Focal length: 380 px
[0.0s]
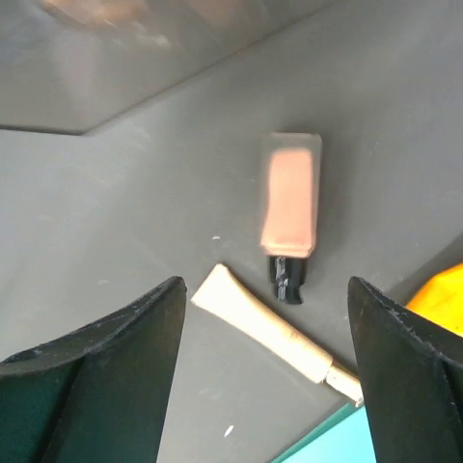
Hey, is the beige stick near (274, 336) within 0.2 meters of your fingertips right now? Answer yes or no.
yes
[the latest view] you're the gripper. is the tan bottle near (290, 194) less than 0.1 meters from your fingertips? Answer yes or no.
yes
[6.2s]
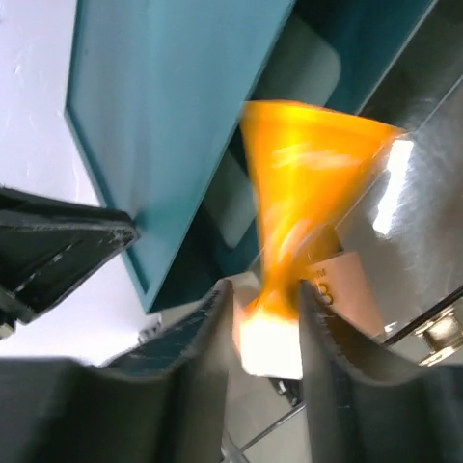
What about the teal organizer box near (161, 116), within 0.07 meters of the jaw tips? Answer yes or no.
no
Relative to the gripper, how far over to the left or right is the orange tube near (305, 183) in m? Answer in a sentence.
The lateral shift required before the jaws line up with the orange tube near (305, 183) is 0.014 meters to the right.
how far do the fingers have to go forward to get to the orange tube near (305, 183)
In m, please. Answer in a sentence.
The along-axis distance from the fingertips to the orange tube near (305, 183) works out to 0.017 meters.
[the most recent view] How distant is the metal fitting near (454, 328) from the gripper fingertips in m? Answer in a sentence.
The metal fitting near (454, 328) lies roughly 0.076 meters from the fingertips.
